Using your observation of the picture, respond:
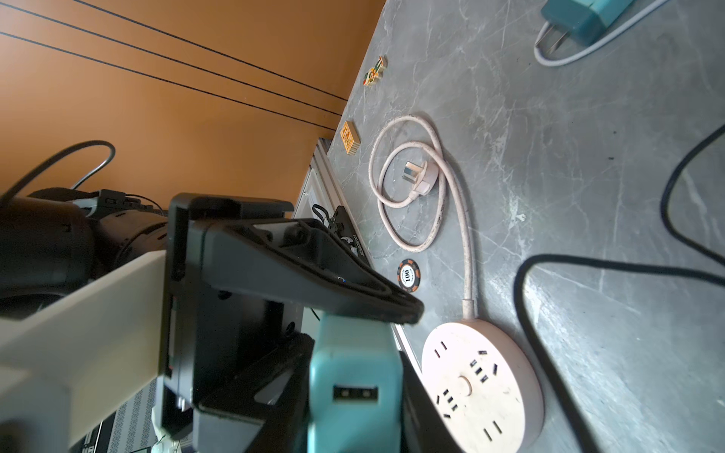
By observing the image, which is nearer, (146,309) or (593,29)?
(146,309)

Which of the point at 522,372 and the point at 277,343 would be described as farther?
the point at 522,372

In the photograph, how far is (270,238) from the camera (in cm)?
10.9

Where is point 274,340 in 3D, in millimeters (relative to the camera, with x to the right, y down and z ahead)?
(-44, 61, 140)

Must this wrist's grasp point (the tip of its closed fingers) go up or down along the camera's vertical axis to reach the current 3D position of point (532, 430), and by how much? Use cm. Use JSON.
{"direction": "down", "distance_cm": 9.6}

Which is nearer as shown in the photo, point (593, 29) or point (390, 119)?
point (593, 29)

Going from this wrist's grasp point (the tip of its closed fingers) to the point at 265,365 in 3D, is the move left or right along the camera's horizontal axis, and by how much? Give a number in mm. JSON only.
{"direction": "left", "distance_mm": 45}

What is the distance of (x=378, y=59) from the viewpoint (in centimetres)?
42.7

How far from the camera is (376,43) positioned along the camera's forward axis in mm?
438

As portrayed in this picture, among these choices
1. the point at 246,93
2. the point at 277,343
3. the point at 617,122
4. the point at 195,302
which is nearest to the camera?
the point at 195,302

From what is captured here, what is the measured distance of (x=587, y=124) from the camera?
7.40 inches

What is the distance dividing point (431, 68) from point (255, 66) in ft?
1.136

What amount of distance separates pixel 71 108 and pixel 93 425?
1.958ft

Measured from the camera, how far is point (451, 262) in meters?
0.280

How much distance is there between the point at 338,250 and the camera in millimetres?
125

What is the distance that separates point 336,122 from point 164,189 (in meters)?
0.427

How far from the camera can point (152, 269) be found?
10.1 cm

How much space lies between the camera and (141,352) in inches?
3.92

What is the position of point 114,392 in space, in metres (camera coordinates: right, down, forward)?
(-0.084, 0.056, 0.089)

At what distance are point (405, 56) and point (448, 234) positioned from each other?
25.4 cm

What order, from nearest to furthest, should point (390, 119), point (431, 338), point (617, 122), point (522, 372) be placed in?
point (617, 122)
point (522, 372)
point (431, 338)
point (390, 119)

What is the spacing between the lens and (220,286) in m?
0.095

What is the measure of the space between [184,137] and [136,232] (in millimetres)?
466

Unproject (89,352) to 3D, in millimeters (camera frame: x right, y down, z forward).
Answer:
(-83, 38, 79)

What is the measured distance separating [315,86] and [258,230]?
20.66 inches

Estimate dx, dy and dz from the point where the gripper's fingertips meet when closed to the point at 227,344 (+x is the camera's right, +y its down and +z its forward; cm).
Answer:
(-5.5, -0.1, 1.5)

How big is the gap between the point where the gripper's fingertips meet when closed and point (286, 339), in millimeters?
64
